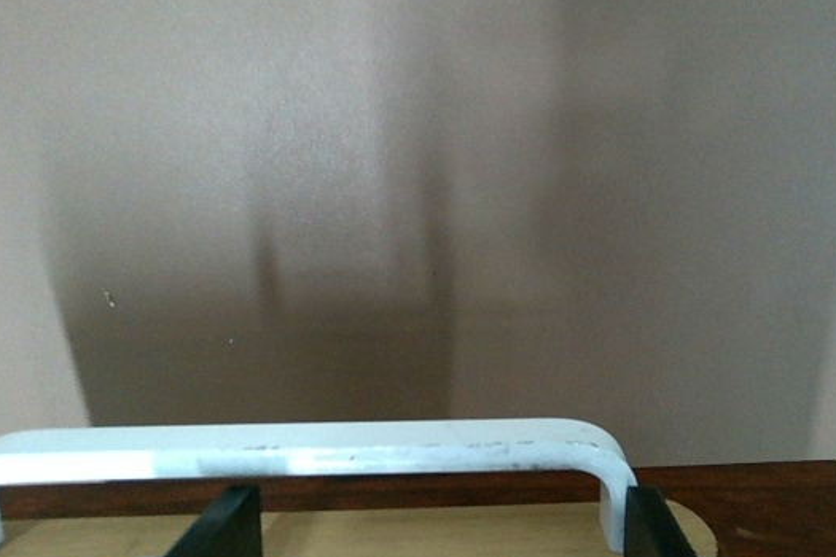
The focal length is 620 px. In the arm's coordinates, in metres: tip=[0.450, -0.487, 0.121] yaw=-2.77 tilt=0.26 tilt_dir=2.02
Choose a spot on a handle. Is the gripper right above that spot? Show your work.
Handle: pixel (301, 451)
Going straight down, the gripper lands at: (451, 311)
Gap right in the picture ≈ -0.031 m
Gap up in the picture ≈ 0.027 m (measured parallel to the ground, though from here the point appears below the landing spot)
Picture right, in the arm's axes = (cos(yaw), sin(yaw)) = (cos(-2.77), sin(-2.77)) = (-0.932, -0.363)
Picture up, in the arm's axes = (-sin(yaw), cos(yaw)) = (0.363, -0.932)
Move = gap right · picture right + gap up · picture up = -0.031 · (-0.932, -0.363) + 0.027 · (0.363, -0.932) = (0.039, -0.014) m
New position = tip + move = (0.450, -0.487) + (0.039, -0.014) = (0.489, -0.501) m
Length of the move = √(0.039² + (-0.014)²) = 0.041 m
Lined up (within 0.02 m)? 0.041 ≥ 0.02, so no
